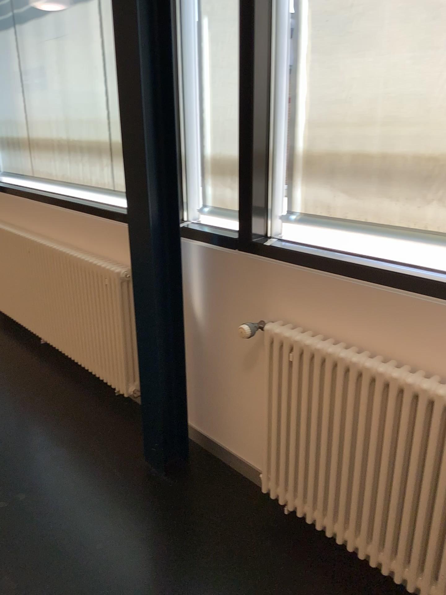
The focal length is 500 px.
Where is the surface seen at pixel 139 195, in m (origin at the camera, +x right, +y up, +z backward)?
(-0.33, 0.38, -1.99)

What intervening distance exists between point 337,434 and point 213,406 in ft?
2.84

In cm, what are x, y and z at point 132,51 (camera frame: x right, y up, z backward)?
(-33, 87, -180)

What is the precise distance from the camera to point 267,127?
6.12ft

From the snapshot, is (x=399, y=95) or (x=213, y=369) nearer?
(x=399, y=95)

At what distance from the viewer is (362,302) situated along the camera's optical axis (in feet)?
5.43

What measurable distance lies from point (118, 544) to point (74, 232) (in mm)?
1945

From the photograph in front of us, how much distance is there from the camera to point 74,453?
249 centimetres

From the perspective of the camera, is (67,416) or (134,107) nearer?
(134,107)

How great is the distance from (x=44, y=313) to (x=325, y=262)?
257cm

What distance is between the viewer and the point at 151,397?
95.5 inches

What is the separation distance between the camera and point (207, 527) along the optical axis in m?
2.03

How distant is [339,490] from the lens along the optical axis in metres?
1.78

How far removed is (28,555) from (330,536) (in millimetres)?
1158

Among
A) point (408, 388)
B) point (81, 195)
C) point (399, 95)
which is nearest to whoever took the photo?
point (408, 388)

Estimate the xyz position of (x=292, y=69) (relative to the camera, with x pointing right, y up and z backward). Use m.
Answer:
(0.26, 0.80, -1.80)

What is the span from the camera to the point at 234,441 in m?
2.40

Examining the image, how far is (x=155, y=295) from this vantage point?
214cm

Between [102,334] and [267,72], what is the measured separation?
1.83 meters

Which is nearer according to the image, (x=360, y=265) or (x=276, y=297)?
(x=360, y=265)

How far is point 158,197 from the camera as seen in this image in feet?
6.57

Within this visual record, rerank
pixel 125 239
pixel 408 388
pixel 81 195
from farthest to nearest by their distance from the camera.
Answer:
pixel 81 195
pixel 125 239
pixel 408 388

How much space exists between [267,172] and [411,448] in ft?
3.62
